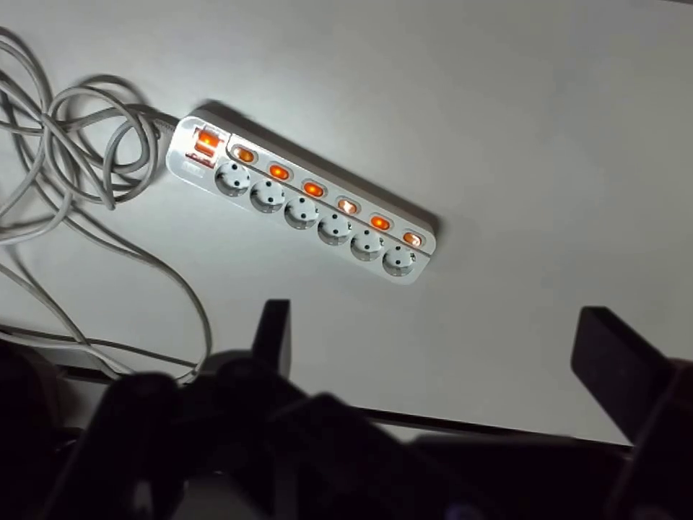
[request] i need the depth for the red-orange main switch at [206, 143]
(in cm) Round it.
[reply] 56 cm
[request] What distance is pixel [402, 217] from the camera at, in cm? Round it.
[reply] 60 cm
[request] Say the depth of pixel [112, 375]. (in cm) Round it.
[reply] 75 cm
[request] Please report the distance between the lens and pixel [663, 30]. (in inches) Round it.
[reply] 21 in
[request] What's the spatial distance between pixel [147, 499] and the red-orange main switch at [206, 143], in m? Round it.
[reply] 0.52 m
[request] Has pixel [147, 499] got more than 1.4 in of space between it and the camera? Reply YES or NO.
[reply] YES
